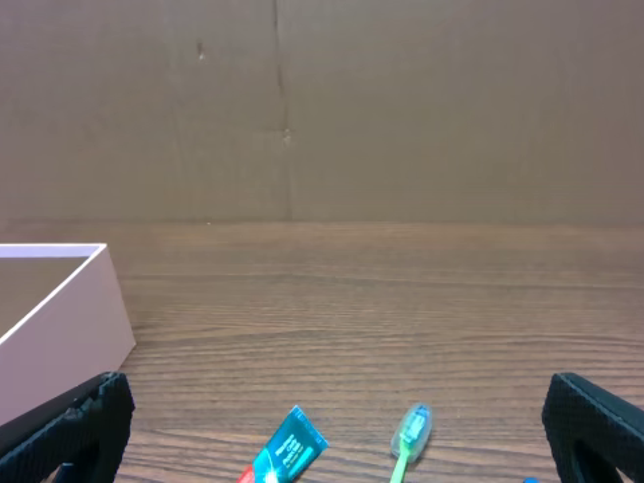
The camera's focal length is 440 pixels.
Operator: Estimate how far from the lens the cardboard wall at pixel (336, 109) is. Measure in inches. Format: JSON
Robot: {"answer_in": 22.3}
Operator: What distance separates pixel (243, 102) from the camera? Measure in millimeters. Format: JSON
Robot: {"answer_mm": 575}
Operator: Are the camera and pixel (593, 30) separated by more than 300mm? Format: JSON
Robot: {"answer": true}
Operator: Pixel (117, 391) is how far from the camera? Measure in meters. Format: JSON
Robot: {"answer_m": 0.092}
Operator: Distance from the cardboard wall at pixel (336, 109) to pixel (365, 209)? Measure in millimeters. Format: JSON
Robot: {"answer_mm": 146}
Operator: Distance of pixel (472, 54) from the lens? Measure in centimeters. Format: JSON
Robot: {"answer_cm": 52.1}
